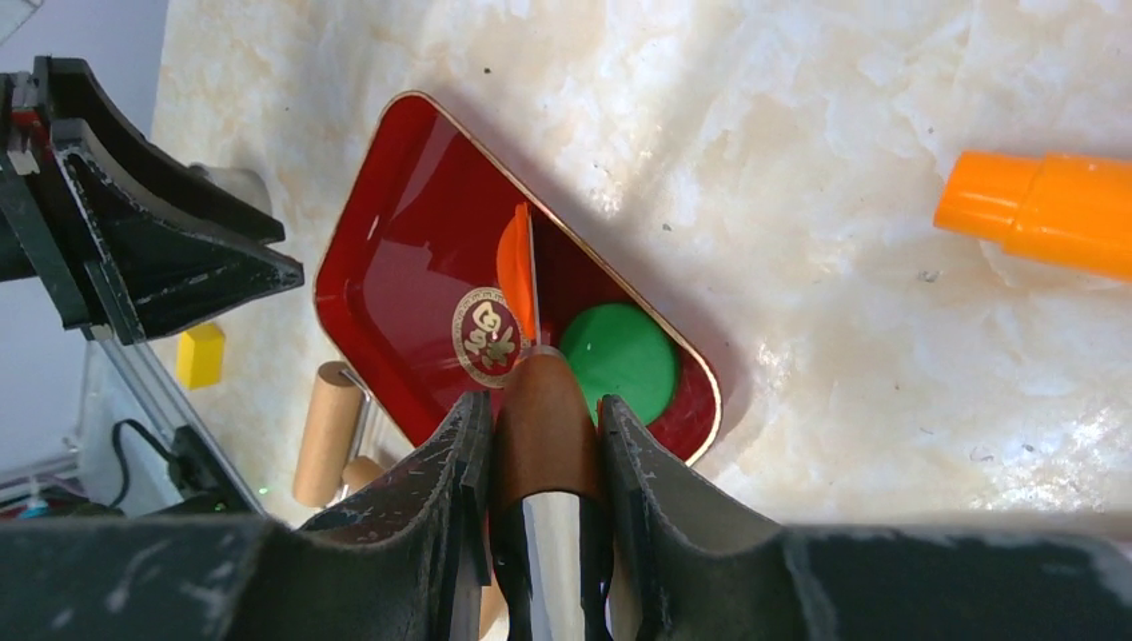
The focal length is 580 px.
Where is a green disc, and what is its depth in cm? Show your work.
Location: (614, 343)
Endpoints: (596, 307), (652, 420)
Span in the image = sqrt((652 - 596)^2 + (420 - 307)^2) = 126 px
True span ≈ 5.8 cm
Depth = focal length * true span / span in the image = 580 * 5.8 / 126 = 26.7 cm
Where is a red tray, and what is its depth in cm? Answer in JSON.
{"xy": [406, 283], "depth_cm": 34.8}
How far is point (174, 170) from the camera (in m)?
0.288
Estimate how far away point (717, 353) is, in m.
0.249
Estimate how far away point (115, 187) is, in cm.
22.3
